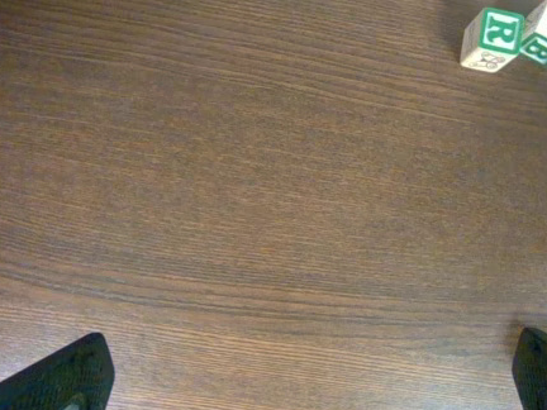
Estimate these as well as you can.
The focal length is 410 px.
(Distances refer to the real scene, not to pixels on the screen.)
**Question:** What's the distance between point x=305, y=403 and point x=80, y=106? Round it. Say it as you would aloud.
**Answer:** ten inches

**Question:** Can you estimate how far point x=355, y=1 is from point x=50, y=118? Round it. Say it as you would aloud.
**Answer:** nine inches

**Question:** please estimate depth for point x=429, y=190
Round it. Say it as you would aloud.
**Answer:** eleven inches

